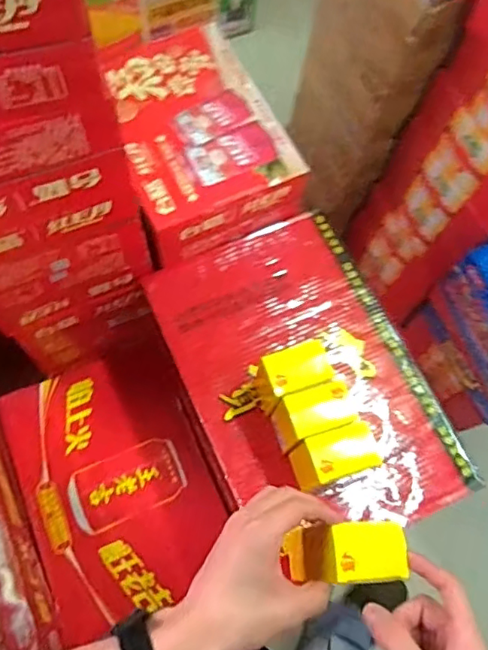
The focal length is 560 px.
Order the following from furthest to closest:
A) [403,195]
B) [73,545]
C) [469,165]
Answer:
[403,195] → [469,165] → [73,545]

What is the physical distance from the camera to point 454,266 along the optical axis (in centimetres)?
103.9

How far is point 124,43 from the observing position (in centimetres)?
71.9

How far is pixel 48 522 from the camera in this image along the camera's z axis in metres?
0.843

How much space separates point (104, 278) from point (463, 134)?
64.5 centimetres

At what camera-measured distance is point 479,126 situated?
90.0 cm

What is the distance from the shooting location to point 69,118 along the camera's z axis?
1.383 feet

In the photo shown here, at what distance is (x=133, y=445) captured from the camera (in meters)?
0.882

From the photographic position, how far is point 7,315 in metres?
0.659

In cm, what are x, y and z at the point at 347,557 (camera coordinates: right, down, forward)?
(8.5, 19.1, 47.2)

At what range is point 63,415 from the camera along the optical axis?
35.04 inches

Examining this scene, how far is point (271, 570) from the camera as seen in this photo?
438 millimetres

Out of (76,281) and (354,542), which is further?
(76,281)

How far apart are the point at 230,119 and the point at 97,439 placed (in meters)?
0.524

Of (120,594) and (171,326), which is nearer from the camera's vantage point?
(171,326)

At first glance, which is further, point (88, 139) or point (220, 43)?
point (220, 43)

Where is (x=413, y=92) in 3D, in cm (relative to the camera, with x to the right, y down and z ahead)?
(29.8, -41.2, 98.5)

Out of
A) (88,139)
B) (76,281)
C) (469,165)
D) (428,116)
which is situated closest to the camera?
(88,139)

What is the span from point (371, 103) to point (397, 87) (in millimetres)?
84

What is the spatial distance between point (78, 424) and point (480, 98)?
812 mm

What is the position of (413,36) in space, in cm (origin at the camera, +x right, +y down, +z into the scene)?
(26.0, -44.2, 85.2)

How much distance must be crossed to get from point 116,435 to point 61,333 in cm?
20.8

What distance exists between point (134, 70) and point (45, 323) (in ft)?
1.155
